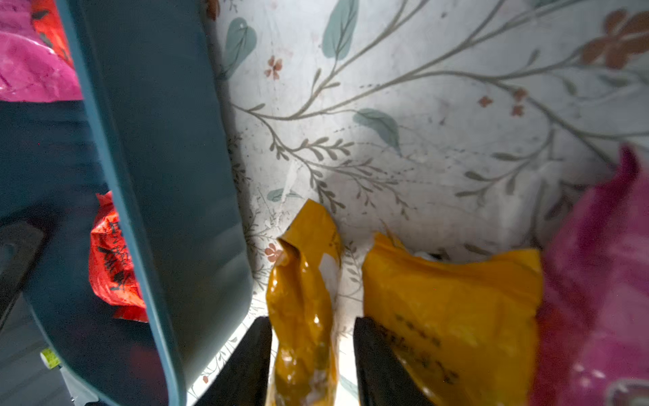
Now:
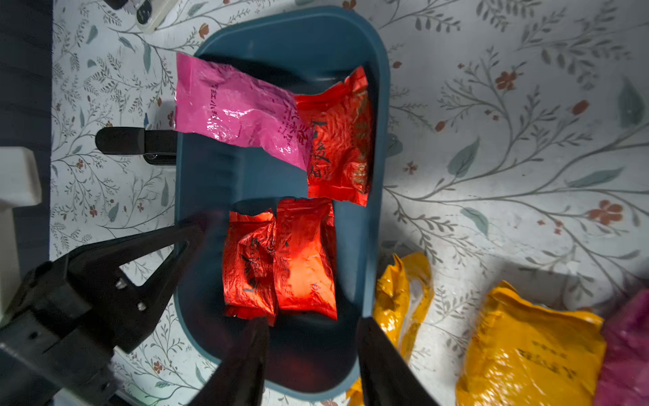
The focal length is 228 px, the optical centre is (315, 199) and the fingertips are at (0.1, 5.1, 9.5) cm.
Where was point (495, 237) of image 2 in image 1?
[411, 148]
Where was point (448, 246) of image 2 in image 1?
[347, 180]
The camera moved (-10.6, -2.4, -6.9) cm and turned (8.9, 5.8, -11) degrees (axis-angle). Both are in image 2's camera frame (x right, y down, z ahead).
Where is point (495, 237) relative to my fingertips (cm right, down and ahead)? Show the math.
Same point in image 1: (411, 148)
Lens distortion: small
With the camera's turn undone = (411, 148) rotated by (-8.9, -5.8, 11) degrees = (388, 201)
Parallax in x = 388 - 495 = -107 px
Pixels from centre = 388 - 315 = 73 px
Depth = (focal length · move right - pixels from centre · move ahead) / parallax = (228 · (-10.6) - 73 · (-6.9)) / (-107) = (-2416.8 - (-503.7)) / (-107) = -1913.1 / (-107) = 17.9 cm
Right of the camera ≈ 14.2 cm
Down from the camera ≈ 2.8 cm
Offset = (right, down, depth) - fingertips = (14.2, 2.8, 17.9) - (0.1, 5.1, 9.5) = (14.1, -2.3, 8.4) cm
If I closed now, would that point be between the fingertips? no
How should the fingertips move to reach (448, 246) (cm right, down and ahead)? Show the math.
Same point in image 1: (347, 180)
Lens distortion: small
With the camera's turn undone = (347, 180) rotated by (-8.9, -5.8, 11) degrees = (323, 220)
Parallax in x = 323 - 448 = -125 px
Pixels from centre = 323 - 315 = 8 px
Depth = (focal length · move right - pixels from centre · move ahead) / parallax = (228 · (-10.6) - 8 · (-6.9)) / (-125) = (-2416.8 - (-55.2)) / (-125) = -2361.6 / (-125) = 18.9 cm
Right of the camera ≈ 11.1 cm
Down from the camera ≈ 3.6 cm
Offset = (right, down, depth) - fingertips = (11.1, 3.6, 18.9) - (0.1, 5.1, 9.5) = (11.0, -1.5, 9.4) cm
If I closed now, would that point be between the fingertips? no
